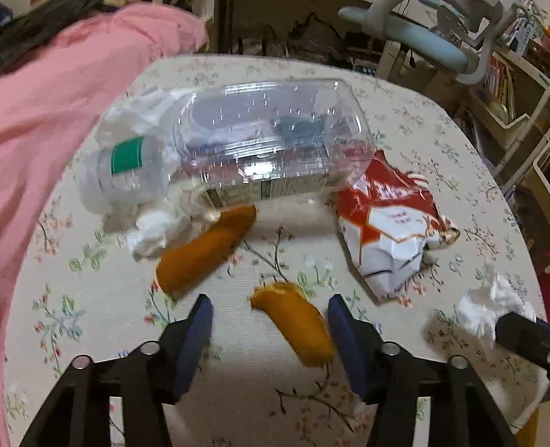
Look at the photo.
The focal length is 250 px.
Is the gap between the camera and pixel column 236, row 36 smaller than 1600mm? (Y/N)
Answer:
Y
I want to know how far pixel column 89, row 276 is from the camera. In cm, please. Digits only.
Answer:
11.6
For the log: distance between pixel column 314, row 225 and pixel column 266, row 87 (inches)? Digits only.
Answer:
3.6
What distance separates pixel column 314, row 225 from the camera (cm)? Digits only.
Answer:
16.4
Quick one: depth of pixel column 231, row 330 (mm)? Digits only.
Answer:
117
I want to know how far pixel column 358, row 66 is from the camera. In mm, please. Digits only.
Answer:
1186
